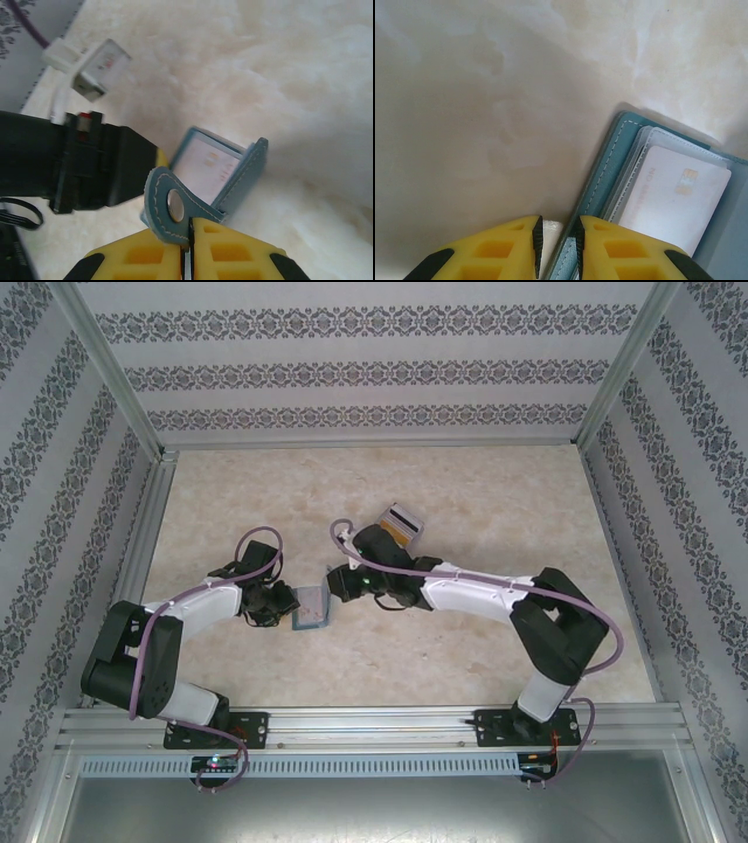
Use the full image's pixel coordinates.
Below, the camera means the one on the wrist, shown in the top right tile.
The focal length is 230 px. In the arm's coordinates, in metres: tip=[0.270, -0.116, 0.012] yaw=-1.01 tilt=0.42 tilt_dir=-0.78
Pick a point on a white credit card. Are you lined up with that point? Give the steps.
White credit card: at (678, 198)
Going straight down, the gripper lands at: (557, 223)
Gap right in the picture ~ 0.052 m
Gap up in the picture ~ 0.008 m
Picture right, in the arm's axes = (cos(yaw), sin(yaw)) = (cos(-1.01), sin(-1.01)) = (0.532, -0.847)
Picture up, in the arm's axes = (-sin(yaw), cos(yaw)) = (0.847, 0.532)
Move = gap right * picture right + gap up * picture up = 0.052 * (0.532, -0.847) + 0.008 * (0.847, 0.532) = (0.034, -0.040) m
Target = tip + move = (0.270, -0.116) + (0.034, -0.040) = (0.304, -0.156) m
Length of the move = sqrt(0.034**2 + (-0.040)**2) = 0.052 m
Lined up (within 0.02 m)? 0.052 >= 0.02, so no
